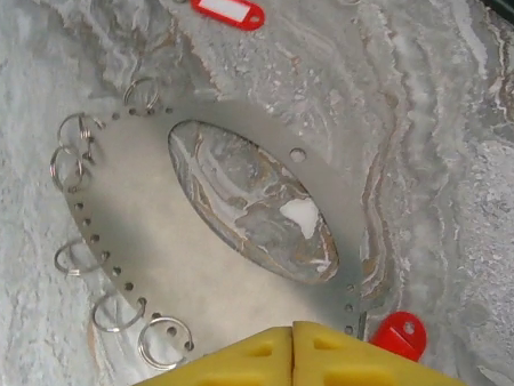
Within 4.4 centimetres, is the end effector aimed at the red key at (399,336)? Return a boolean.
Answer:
False
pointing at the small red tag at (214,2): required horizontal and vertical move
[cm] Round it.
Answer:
left: 5 / up: 5
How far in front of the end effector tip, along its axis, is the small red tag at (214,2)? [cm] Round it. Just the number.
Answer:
23
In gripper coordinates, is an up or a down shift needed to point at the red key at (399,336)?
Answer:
down
